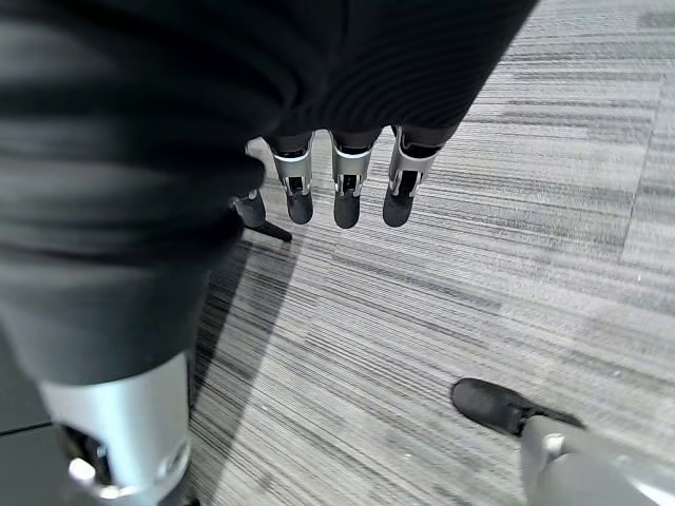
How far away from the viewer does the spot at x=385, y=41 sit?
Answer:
About 6.1 cm.
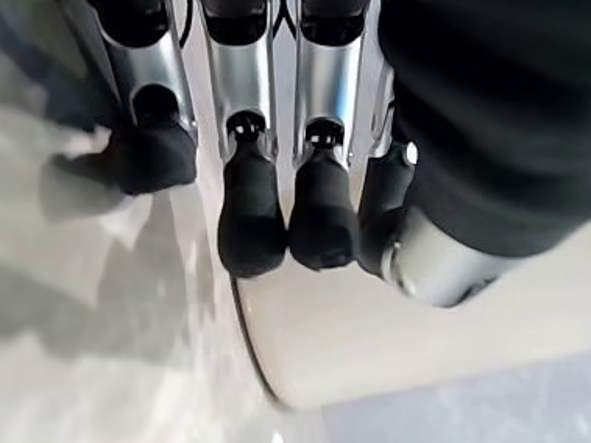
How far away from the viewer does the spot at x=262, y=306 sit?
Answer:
About 18.5 cm.
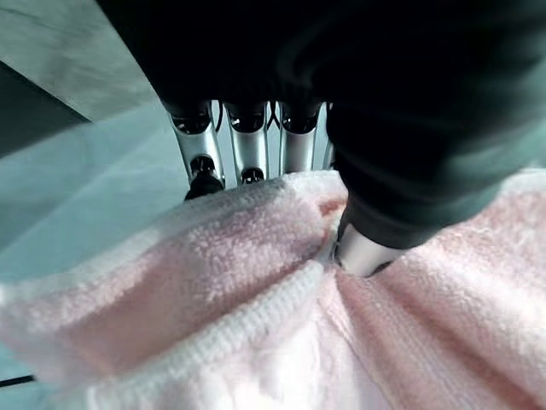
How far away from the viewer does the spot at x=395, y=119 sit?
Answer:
About 5.2 cm.
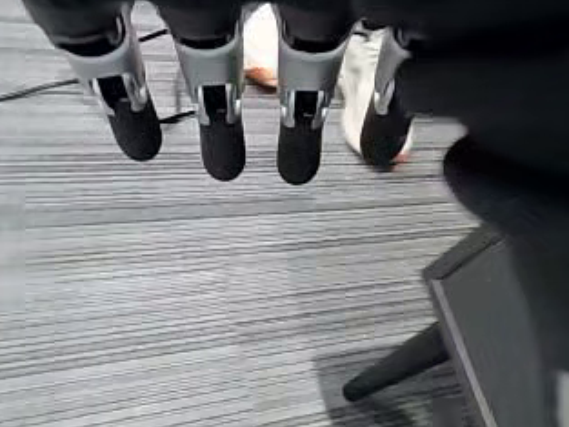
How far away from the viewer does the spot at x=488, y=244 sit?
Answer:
About 38.3 cm.
